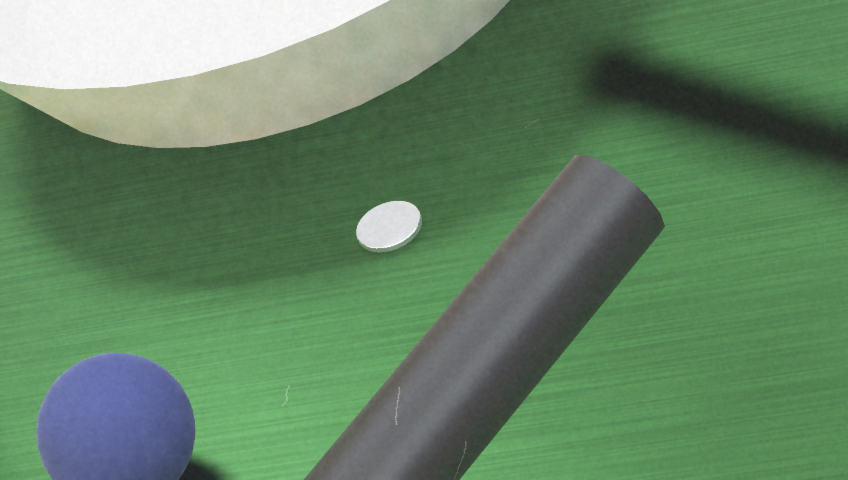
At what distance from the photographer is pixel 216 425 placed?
0.556 meters

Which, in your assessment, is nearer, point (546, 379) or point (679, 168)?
point (546, 379)

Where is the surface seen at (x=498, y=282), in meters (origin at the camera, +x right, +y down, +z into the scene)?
(0.013, 0.008, 0.383)

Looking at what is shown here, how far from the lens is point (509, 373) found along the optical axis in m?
0.379

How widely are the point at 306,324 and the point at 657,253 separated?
9.7 cm

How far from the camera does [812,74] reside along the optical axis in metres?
0.587

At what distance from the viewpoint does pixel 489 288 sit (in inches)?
15.07

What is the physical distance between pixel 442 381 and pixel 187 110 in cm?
26.3

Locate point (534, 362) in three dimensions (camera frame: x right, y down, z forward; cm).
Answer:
(2.0, 2.2, 38.1)

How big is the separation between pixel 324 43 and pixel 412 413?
24.1 centimetres

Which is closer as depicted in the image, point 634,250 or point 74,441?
point 634,250

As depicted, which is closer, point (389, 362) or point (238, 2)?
point (389, 362)

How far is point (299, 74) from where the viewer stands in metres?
0.610

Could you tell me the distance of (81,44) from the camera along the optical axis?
70.4cm

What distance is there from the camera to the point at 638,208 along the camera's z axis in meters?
0.387

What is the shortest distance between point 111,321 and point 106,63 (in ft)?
0.400

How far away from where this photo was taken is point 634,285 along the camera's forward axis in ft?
1.795
